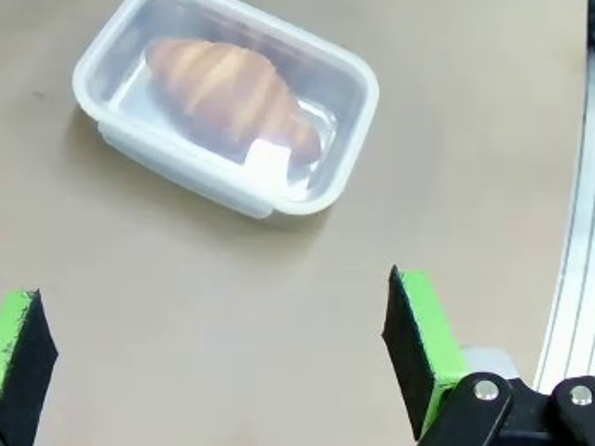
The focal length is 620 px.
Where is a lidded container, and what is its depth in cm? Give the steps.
Pixel: (225, 96)
Endpoints: (97, 38), (354, 160)
Size in pixels = √((354 - 97)² + (160 - 38)²) = 284 px
Physical size ≈ 20.4 cm
Distance = focal length · physical size / size in pixels = 620 · 20.4 / 284 = 44.5 cm
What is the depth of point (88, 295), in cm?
39.7
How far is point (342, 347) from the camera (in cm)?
40.3
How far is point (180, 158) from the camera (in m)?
0.410
